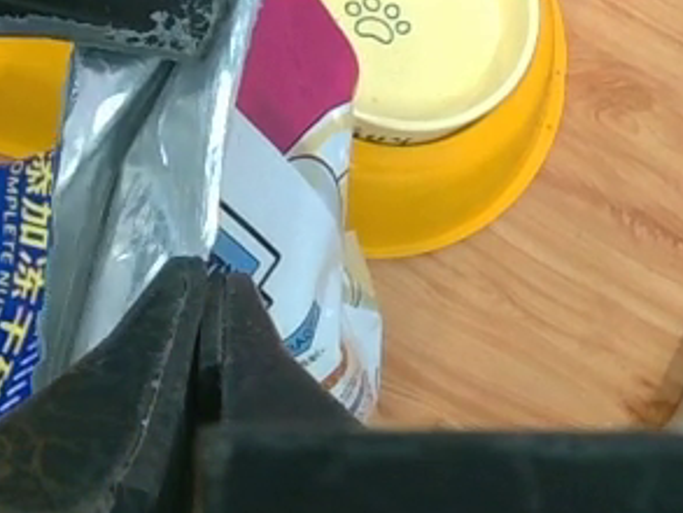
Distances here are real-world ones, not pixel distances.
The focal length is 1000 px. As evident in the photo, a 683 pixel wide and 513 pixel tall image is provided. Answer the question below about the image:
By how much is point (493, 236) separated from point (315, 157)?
0.294 meters

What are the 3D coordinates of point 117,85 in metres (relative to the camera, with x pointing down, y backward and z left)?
(-0.028, -0.160, 0.037)

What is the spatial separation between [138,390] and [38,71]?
332 mm

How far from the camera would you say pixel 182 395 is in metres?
0.100

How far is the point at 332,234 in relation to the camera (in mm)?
212

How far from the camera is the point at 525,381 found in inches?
19.02

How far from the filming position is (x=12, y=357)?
258 mm

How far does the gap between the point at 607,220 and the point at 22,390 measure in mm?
333

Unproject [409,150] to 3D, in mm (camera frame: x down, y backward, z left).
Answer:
(-46, -435, -28)

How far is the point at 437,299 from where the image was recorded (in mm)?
476

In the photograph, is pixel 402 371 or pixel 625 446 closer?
pixel 625 446

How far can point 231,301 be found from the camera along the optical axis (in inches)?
5.00

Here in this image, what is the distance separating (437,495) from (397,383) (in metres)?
0.435

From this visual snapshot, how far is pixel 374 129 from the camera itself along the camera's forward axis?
42.0cm

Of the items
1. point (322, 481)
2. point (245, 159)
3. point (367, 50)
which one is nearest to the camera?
point (322, 481)

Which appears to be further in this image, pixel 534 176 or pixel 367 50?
pixel 534 176

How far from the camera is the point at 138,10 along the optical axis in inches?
5.70

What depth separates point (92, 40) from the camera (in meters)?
0.144

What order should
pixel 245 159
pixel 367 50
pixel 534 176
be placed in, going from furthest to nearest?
pixel 534 176 → pixel 367 50 → pixel 245 159

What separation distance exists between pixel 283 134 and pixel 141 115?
1.58 inches

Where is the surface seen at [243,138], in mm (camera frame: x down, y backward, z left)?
(-22, -188, 19)

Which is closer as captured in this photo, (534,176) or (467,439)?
(467,439)

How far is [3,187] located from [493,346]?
27.4 cm
